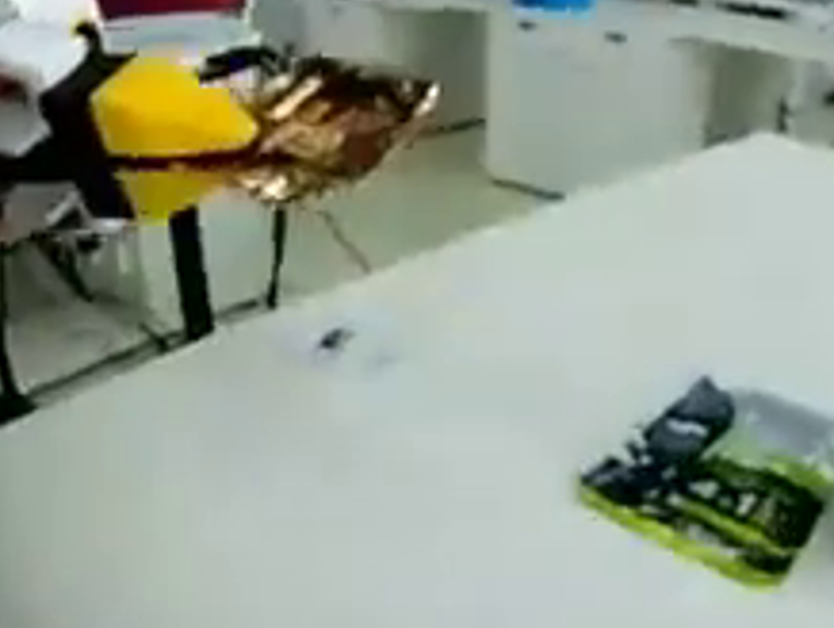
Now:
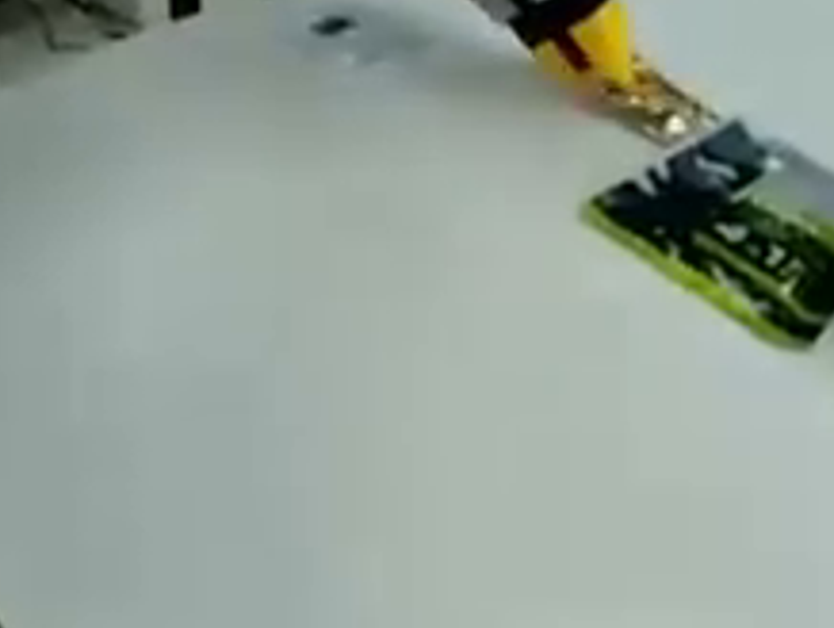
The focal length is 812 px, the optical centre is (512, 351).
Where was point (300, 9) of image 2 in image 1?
[301, 324]
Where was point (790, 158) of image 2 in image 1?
[755, 403]
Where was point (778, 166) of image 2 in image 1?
[744, 415]
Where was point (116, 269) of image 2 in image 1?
[170, 585]
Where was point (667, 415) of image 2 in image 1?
out of view
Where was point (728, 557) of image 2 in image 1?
out of view
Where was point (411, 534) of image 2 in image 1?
out of view
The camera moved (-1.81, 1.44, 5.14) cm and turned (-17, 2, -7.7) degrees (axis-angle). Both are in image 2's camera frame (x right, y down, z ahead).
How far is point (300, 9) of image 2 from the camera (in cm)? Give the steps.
In image 1: (301, 324)
Lens distortion: too large to triangulate
Depth ≈ 47.1 cm
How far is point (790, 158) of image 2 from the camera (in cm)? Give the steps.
In image 1: (755, 403)
Lens distortion: too large to triangulate
Depth ≈ 43.6 cm
